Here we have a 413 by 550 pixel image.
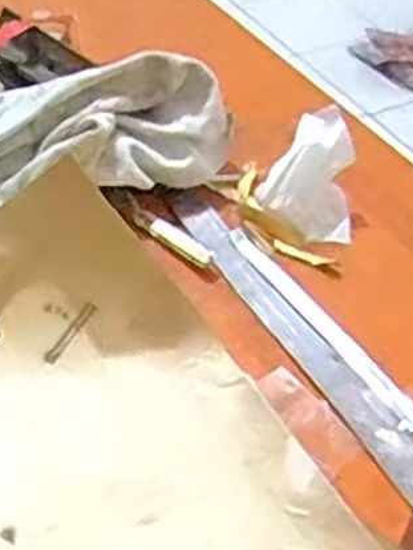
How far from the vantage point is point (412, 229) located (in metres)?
0.62

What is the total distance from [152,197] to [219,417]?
189 mm

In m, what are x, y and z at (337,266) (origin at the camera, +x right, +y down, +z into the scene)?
(0.082, -0.006, 0.581)

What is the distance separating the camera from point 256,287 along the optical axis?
56.1 centimetres

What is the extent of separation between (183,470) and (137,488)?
0.076 ft

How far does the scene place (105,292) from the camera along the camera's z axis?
497mm

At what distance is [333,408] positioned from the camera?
1.609 feet

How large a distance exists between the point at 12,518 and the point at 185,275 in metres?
0.19

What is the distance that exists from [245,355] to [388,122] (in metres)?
1.94

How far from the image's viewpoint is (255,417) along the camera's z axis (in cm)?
46.3

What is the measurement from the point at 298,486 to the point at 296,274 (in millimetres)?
161

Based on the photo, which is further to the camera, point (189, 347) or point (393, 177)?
point (393, 177)

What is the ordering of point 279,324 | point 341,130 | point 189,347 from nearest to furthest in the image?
point 189,347, point 279,324, point 341,130

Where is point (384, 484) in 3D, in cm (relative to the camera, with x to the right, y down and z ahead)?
(8.7, 10.2, 46.8)

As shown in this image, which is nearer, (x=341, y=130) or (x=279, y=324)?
(x=279, y=324)

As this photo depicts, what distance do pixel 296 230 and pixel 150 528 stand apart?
8.96 inches

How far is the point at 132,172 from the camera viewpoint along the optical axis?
58.1cm

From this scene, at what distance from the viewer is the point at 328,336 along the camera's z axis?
533 mm

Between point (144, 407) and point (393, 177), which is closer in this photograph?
point (144, 407)

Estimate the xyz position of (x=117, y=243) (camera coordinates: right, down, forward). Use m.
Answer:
(-0.047, -0.017, 0.490)

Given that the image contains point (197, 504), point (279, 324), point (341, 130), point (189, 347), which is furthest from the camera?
point (341, 130)

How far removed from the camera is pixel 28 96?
0.59 m

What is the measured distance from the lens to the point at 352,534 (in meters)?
0.42
